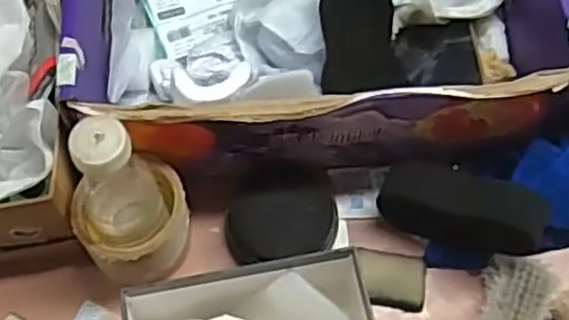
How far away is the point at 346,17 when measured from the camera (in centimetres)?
65.3

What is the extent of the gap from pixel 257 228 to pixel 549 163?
0.797 feet

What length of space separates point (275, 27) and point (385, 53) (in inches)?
3.95

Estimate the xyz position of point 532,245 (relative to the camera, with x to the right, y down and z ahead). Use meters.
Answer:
(0.190, 0.064, 0.607)

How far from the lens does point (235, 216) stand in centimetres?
63.3

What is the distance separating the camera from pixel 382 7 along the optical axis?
2.129 feet

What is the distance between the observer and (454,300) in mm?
645

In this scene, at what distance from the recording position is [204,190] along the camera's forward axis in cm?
67.3

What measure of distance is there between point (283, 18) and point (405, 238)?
0.219 metres

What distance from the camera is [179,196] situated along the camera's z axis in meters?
0.608

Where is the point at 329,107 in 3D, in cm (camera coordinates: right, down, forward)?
(3.3, -3.9, 56.5)

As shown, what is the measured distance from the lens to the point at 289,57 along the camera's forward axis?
0.677 meters

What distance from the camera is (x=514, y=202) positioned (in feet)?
1.971

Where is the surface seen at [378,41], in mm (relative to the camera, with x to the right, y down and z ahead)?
(80, -102, 647)

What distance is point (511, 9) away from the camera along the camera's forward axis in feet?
2.258

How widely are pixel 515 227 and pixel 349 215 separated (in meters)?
0.141

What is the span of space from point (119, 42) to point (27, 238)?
182 millimetres

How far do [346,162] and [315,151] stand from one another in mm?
39
